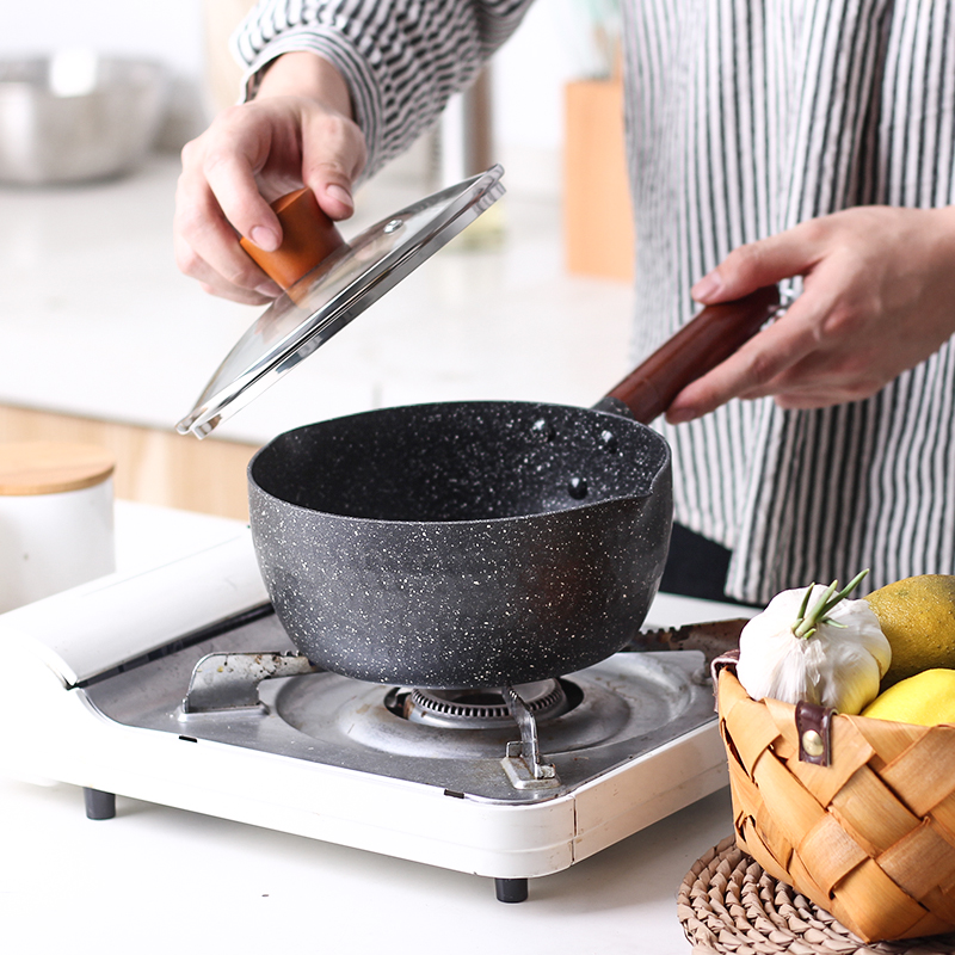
The rosemary sprig located at (823, 607) or the stainless steel stove top located at (389, 721): which one is nearer the camera? Tell me briefly.
Should be the rosemary sprig.

Point (330, 57) or the lid metal rim located at (345, 305): which one is nearer the camera? Tell me briefly.
Should be the lid metal rim located at (345, 305).

The speckled gray saucepan located at (478, 525) or point (242, 209): which one is nearer the camera? Tell me briefly.
Should be the speckled gray saucepan located at (478, 525).

Point (396, 570) or point (72, 609): which one is nearer the camera? Tell me briefly.
Should be point (396, 570).

Estimate the camera's range to the burner cap located at (484, 706). Tell me briefly.
That's 96.4 cm.

What's the camera's distance to the glass pot lid located at (338, 295)? Tell me briefly.
92.9 cm, roughly.

What's the distance between the stainless steel stove top located at (389, 721) and the burner cap located at (484, 706)? Tell me briefly.
My estimate is 4.3 cm.

